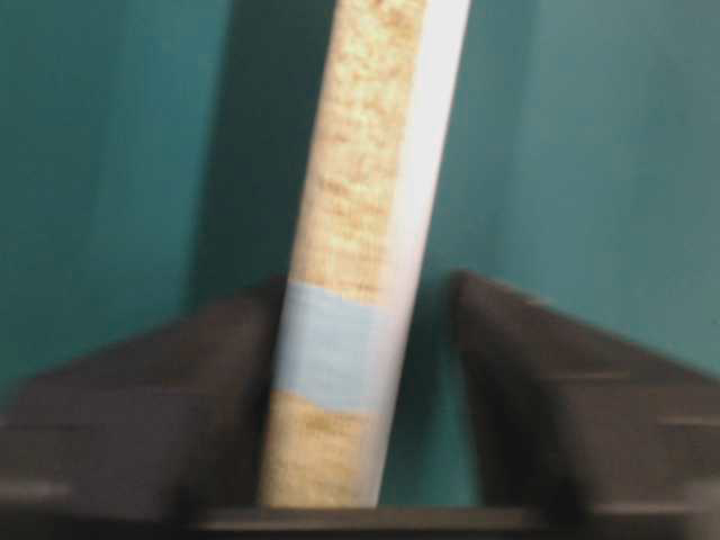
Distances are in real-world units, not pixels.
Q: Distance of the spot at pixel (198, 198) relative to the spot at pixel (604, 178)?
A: 9.8cm
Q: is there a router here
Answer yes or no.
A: no
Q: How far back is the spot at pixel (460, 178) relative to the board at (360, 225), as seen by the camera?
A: 3.6cm
